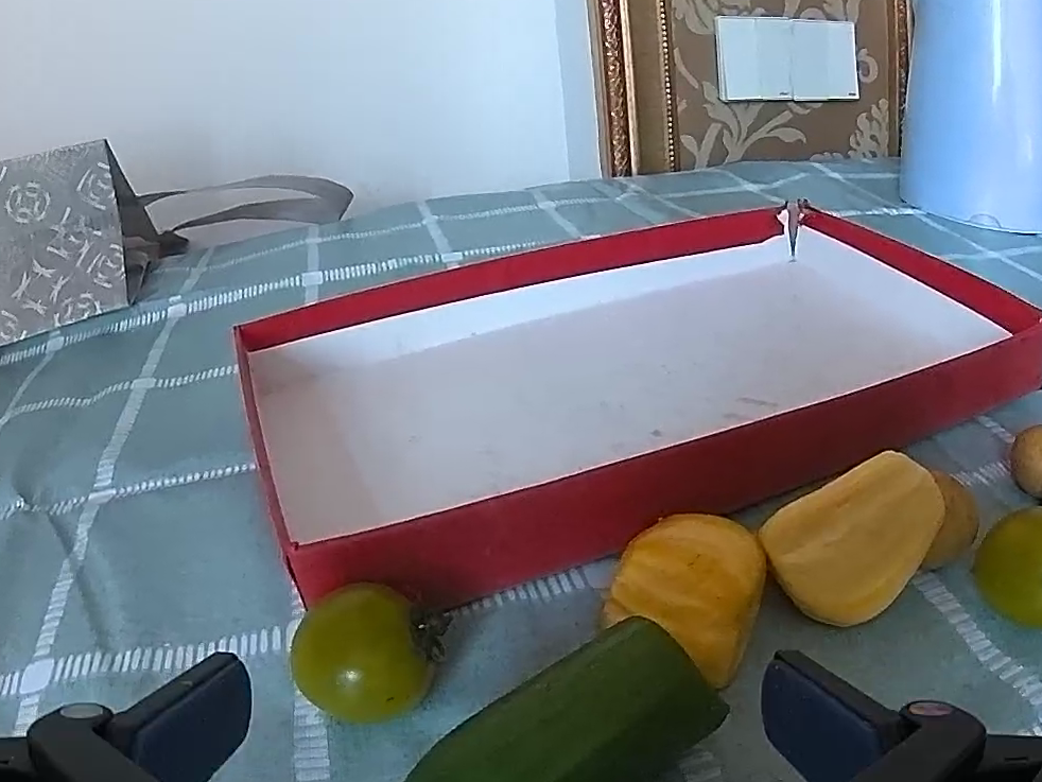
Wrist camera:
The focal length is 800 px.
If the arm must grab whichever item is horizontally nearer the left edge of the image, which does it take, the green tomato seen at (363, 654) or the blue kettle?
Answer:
the green tomato
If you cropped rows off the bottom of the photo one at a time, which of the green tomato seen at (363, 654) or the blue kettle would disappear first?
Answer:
the green tomato
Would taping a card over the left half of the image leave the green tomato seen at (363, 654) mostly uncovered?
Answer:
no
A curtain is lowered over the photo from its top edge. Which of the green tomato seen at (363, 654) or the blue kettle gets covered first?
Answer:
the blue kettle
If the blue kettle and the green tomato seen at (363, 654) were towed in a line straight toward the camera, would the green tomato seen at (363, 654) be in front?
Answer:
yes
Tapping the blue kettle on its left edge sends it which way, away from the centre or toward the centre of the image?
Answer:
away from the centre
